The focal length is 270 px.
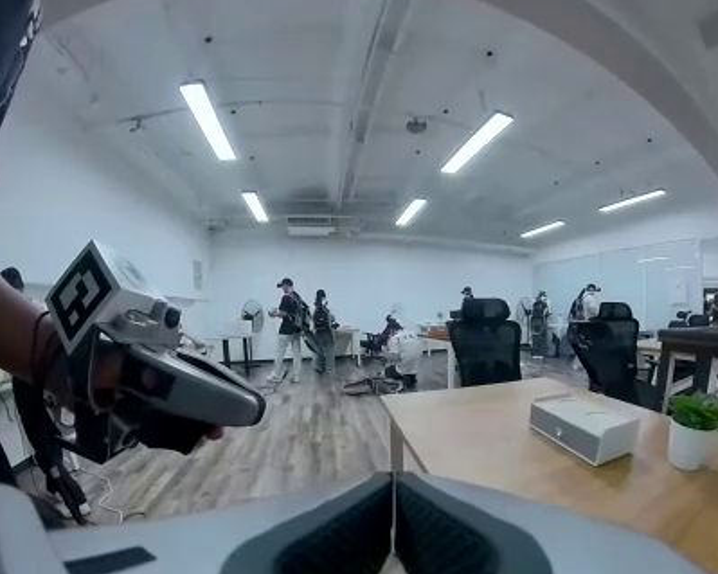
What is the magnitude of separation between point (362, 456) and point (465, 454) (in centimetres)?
160.9

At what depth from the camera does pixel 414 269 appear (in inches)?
228.63

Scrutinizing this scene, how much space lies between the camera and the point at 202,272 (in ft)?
17.313

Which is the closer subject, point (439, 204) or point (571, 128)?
point (571, 128)

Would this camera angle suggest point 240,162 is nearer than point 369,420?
No

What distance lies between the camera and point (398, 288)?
18.759 feet

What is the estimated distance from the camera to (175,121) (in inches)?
112.11

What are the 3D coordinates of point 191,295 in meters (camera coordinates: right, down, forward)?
(-3.104, 0.084, 4.748)

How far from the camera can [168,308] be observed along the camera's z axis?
22.4 cm

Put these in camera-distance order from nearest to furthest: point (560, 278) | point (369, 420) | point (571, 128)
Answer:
point (369, 420), point (571, 128), point (560, 278)

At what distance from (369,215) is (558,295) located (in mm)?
4472

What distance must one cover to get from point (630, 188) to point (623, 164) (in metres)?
0.442

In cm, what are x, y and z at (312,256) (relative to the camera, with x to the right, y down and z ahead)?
(-98.8, -65.3, 581.3)

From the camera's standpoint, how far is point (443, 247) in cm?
592.6

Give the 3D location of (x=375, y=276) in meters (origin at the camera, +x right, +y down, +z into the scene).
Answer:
(0.337, -0.232, 5.761)

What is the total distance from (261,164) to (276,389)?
11.059 ft

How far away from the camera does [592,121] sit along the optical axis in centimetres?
268.7

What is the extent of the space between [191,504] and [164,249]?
12.665 feet

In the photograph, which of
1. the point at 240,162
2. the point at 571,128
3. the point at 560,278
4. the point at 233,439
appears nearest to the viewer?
the point at 233,439

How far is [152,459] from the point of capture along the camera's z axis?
1667mm

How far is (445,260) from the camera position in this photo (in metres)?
5.863

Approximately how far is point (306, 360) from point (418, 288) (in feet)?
9.129

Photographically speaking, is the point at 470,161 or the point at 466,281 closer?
the point at 470,161
